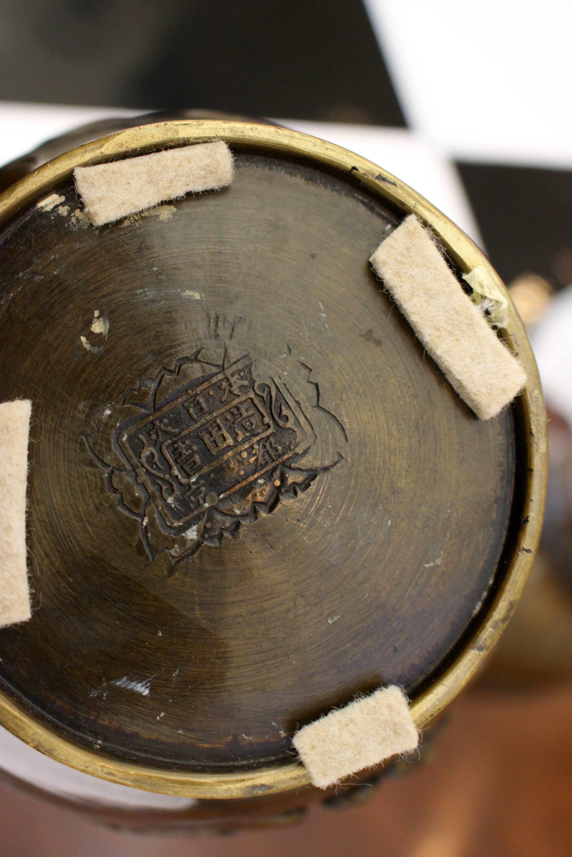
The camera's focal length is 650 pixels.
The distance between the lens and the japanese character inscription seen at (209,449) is 8.8 cm.
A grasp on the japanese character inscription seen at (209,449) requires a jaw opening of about 3.2 cm.
